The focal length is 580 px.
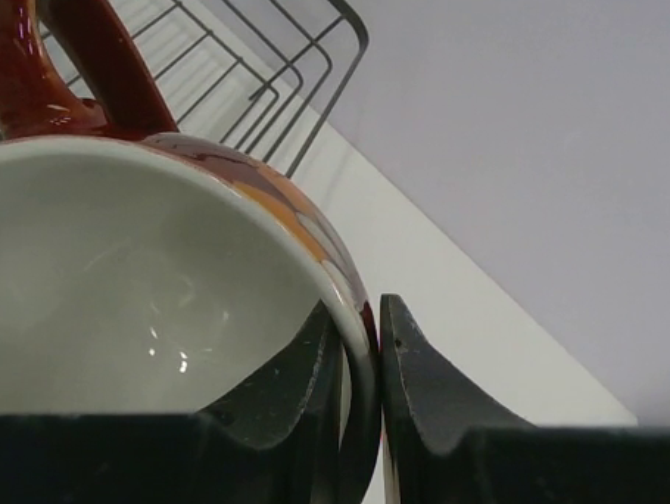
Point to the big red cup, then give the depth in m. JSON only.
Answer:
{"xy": [97, 285], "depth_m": 0.159}

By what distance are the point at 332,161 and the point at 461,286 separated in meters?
0.177

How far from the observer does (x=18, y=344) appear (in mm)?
150

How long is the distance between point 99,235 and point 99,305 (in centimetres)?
2.1

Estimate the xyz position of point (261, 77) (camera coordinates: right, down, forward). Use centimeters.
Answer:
(-6.3, -15.0, 49.6)

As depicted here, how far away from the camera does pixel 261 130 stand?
1.550 ft

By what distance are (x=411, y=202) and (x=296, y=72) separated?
167 mm

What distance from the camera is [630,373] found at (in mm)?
629

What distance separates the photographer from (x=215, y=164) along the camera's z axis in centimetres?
11.1

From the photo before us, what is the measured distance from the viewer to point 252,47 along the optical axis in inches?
19.95

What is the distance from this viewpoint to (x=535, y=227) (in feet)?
1.764

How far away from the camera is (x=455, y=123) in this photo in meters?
0.490

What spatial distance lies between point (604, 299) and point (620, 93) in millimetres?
231

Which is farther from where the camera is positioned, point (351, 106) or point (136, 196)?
point (351, 106)

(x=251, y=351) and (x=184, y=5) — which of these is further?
(x=184, y=5)

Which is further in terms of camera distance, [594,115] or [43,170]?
[594,115]

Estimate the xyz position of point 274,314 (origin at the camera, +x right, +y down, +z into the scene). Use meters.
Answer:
(-0.017, 0.018, 0.166)

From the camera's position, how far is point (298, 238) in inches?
4.29
